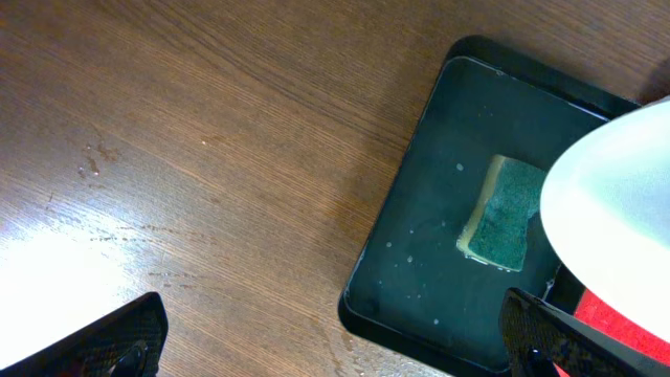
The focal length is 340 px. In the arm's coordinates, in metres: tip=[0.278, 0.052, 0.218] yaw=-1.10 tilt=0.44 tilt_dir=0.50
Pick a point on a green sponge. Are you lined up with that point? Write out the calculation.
Green sponge: pixel (492, 240)
Where the gripper would land: (337, 221)
Error right in the image ~ 0.136 m
Error up in the image ~ -0.012 m
Image right, in the arm's axes = (cos(yaw), sin(yaw)) = (cos(-1.10), sin(-1.10)) = (0.454, -0.891)
Image up, in the arm's axes = (-sin(yaw), cos(yaw)) = (0.891, 0.454)
Move = error right * image right + error up * image up = 0.136 * (0.454, -0.891) + (-0.012) * (0.891, 0.454) = (0.051, -0.127) m
Target = tip + move = (0.278, 0.052) + (0.051, -0.127) = (0.329, -0.075) m
Distance to move = sqrt(0.051**2 + (-0.127)**2) = 0.137 m
Lined up (within 0.02 m)? 0.137 >= 0.02, so no
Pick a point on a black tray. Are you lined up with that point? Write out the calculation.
Black tray: pixel (510, 109)
Where the gripper would land: (337, 221)
Error right in the image ~ 0.158 m
Error up in the image ~ 0.106 m
Image right, in the arm's axes = (cos(yaw), sin(yaw)) = (cos(-1.10), sin(-1.10)) = (0.454, -0.891)
Image up, in the arm's axes = (-sin(yaw), cos(yaw)) = (0.891, 0.454)
Move = error right * image right + error up * image up = 0.158 * (0.454, -0.891) + 0.106 * (0.891, 0.454) = (0.166, -0.093) m
Target = tip + move = (0.278, 0.052) + (0.166, -0.093) = (0.444, -0.041) m
Distance to move = sqrt(0.166**2 + (-0.093)**2) = 0.190 m
Lined up (within 0.02 m)? 0.190 >= 0.02, so no
